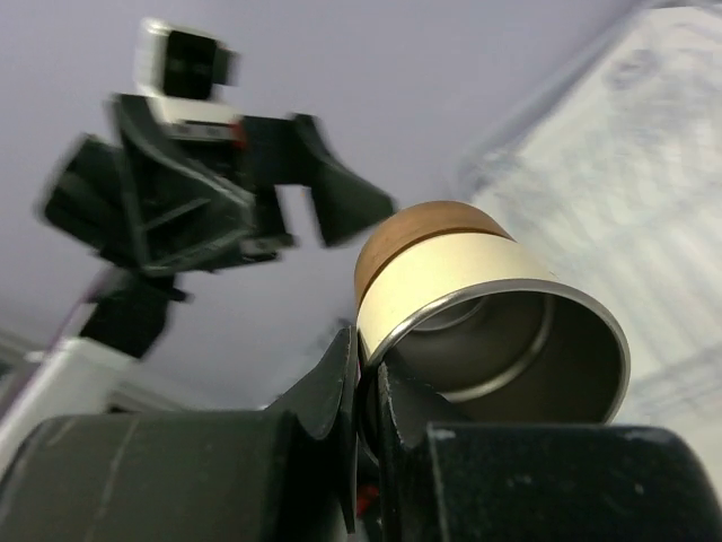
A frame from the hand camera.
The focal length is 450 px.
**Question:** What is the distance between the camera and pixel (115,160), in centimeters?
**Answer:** Depth: 30.5 cm.

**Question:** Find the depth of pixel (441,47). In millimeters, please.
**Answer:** Looks like 638 mm.

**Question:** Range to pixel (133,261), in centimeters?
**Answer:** About 33.7 cm.

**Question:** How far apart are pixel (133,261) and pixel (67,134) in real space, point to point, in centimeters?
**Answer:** About 34.9 cm, straight-line.

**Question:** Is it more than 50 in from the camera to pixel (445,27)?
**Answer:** No

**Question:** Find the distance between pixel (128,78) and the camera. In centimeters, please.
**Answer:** The depth is 55.0 cm.

